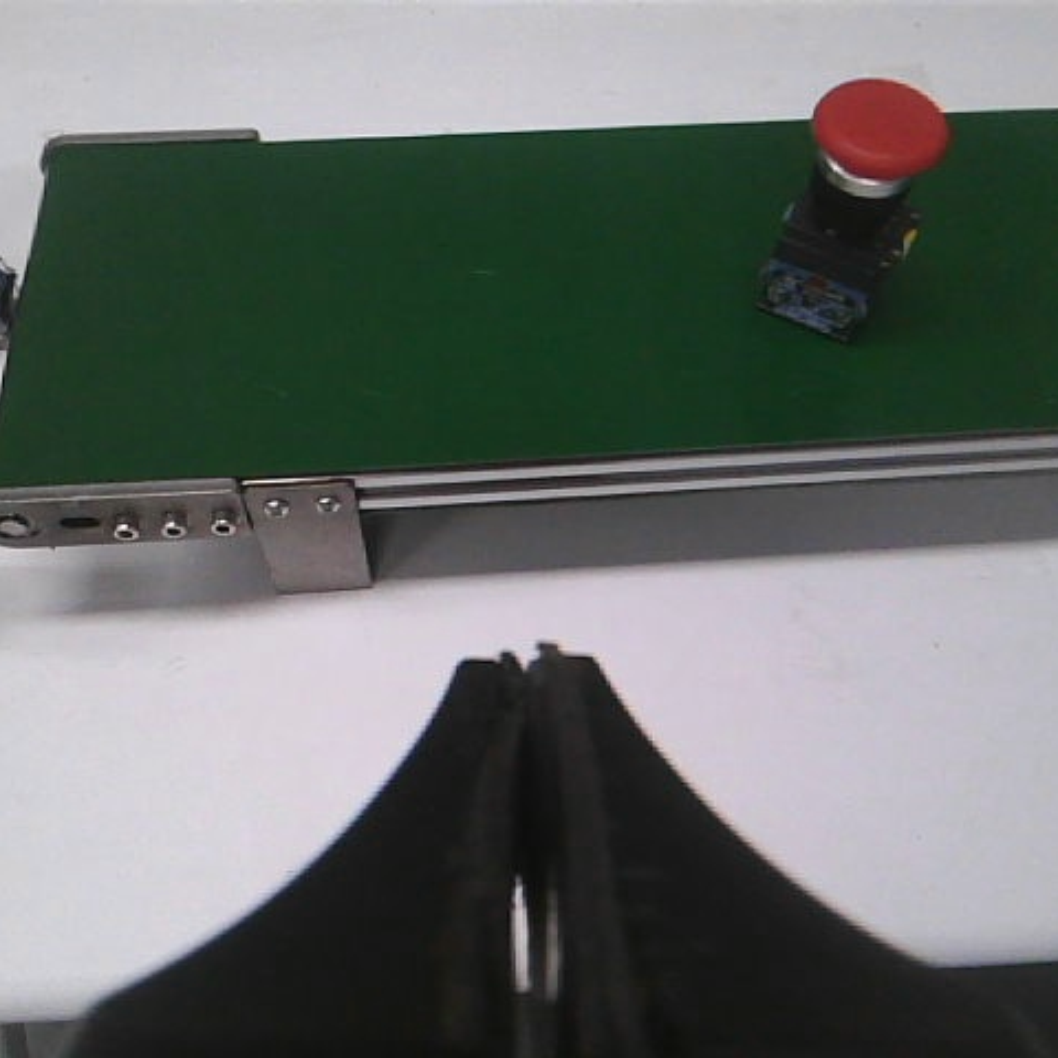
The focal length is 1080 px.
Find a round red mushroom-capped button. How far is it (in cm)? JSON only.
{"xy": [882, 131], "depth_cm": 30.7}
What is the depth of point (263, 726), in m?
0.356
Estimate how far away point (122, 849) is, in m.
0.334
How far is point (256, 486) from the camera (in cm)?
32.4
